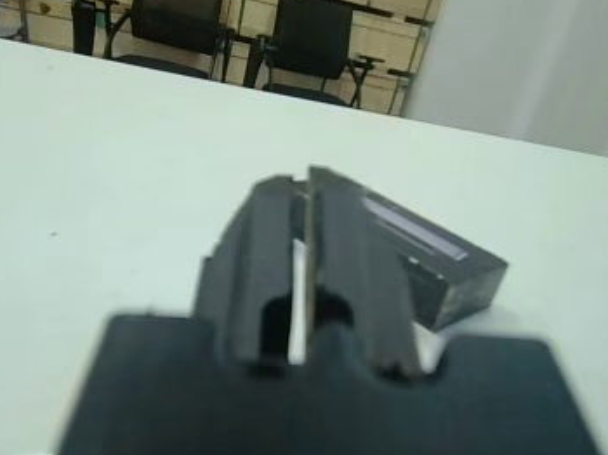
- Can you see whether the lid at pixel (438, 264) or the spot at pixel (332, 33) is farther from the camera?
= spot at pixel (332, 33)
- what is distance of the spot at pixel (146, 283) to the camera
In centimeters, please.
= 21.2
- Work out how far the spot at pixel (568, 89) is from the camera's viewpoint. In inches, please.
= 106.2
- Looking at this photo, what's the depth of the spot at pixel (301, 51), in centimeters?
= 264.6
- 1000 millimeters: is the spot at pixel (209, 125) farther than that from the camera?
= Nope.
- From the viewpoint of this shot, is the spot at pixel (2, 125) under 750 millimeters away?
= Yep.
